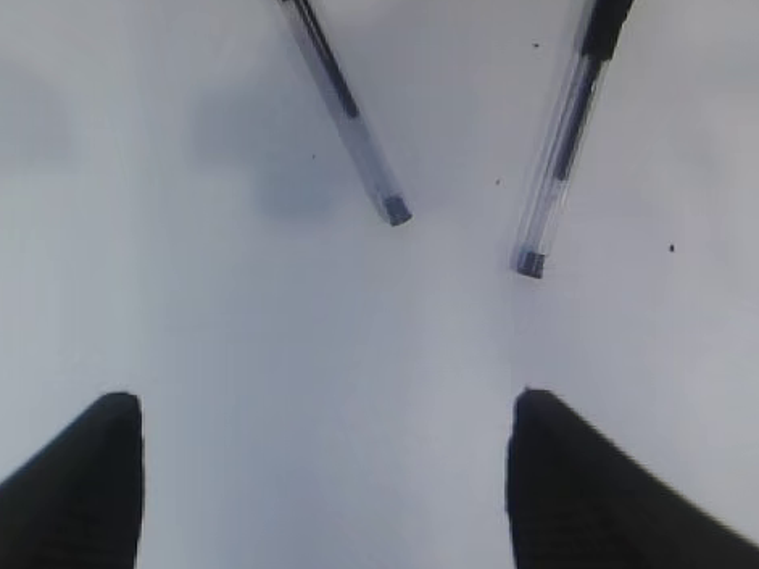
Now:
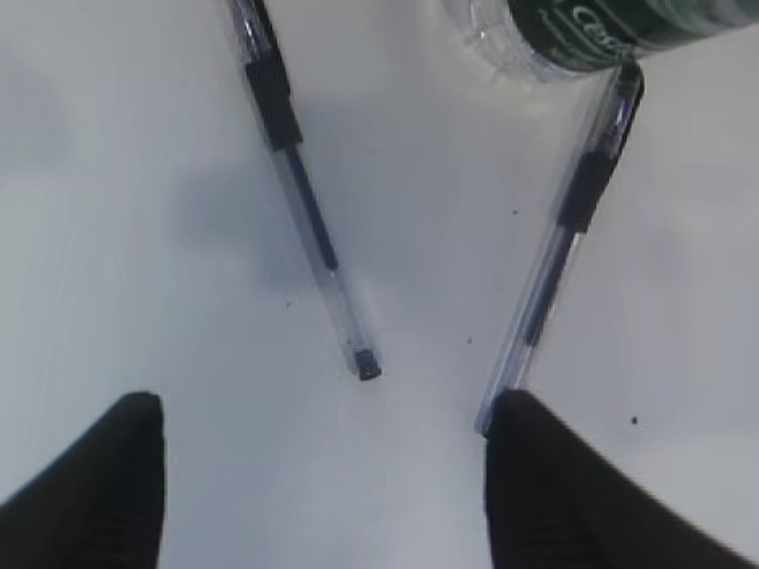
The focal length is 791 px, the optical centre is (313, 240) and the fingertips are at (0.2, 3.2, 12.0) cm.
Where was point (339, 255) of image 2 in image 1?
[360, 104]
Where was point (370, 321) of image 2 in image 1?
[396, 167]
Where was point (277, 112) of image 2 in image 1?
out of view
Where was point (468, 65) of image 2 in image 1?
out of view
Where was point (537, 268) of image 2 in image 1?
[563, 101]
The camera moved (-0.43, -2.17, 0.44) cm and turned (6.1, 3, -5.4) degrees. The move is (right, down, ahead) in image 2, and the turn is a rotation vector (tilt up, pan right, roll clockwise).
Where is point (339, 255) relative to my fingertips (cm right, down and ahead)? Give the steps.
Match in image 1: (360, 104)
Lens distortion: small
Corrected for the turn = (360, 104) rotated by (-6.1, -3, 5.4) degrees = (327, 193)
Parallax in y = 193 - 255 = -62 px
Pixels from centre = 193 - 240 = -47 px
Depth = (focal length * move down - pixels from centre * move ahead) / parallax = (791 * (-2.17) - (-47) * 0.44) / (-62) = (-1716.47 - (-20.68)) / (-62) = -1695.79 / (-62) = 27.4 cm
Right of the camera = (x - centre x) * depth / focal length = (339 - 313) * 27.4 / 791 = 0.9 cm
Down from the camera = (y - centre y) * depth / focal length = (255 - 240) * 27.4 / 791 = 0.5 cm
From the fingertips = (right, down, depth) - fingertips = (0.9, 0.5, 27.4) - (0.2, 3.2, 12.0) = (0.7, -2.7, 15.4) cm
Is that point where the fingertips would close? no
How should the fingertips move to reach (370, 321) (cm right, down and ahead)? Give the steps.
Match in image 1: (396, 167)
Lens distortion: small
Corrected for the turn = (396, 167) rotated by (-6.1, -3, 5.4) degrees = (357, 258)
Parallax in y = 258 - 321 = -63 px
Pixels from centre = 258 - 240 = 18 px
Depth = (focal length * move down - pixels from centre * move ahead) / parallax = (791 * (-2.17) - 18 * 0.44) / (-63) = (-1716.47 - 7.92) / (-63) = -1724.39 / (-63) = 27.4 cm
Right of the camera = (x - centre x) * depth / focal length = (370 - 313) * 27.4 / 791 = 2.0 cm
Down from the camera = (y - centre y) * depth / focal length = (321 - 240) * 27.4 / 791 = 2.8 cm
From the fingertips = (right, down, depth) - fingertips = (2.0, 2.8, 27.4) - (0.2, 3.2, 12.0) = (1.8, -0.4, 15.4) cm
Is that point where the fingertips would close? no
